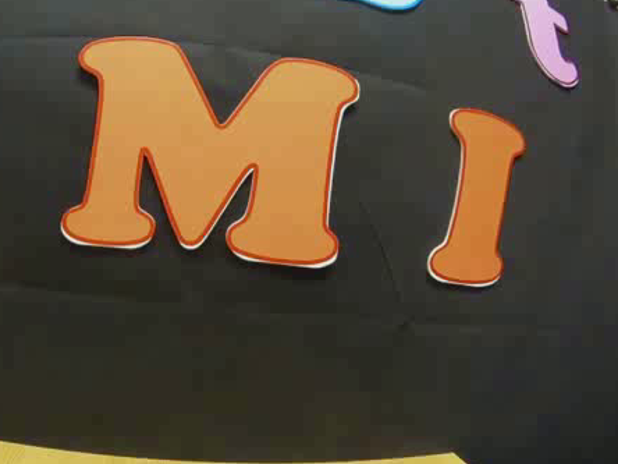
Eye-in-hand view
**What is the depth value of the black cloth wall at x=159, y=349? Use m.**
It's roughly 0.593 m from the lens.

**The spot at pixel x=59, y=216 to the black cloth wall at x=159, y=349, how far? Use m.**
I get 0.261 m.

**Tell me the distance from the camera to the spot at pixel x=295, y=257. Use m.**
Looks like 0.637 m.

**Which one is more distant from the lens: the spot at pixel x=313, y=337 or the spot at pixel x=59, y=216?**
The spot at pixel x=313, y=337 is further away.

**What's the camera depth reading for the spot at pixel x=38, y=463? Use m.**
About 0.512 m.

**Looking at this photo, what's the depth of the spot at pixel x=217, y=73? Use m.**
The depth is 0.592 m.

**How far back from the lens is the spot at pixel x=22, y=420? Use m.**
Maybe 0.527 m.

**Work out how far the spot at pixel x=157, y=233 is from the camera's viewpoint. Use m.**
It's about 0.581 m away.

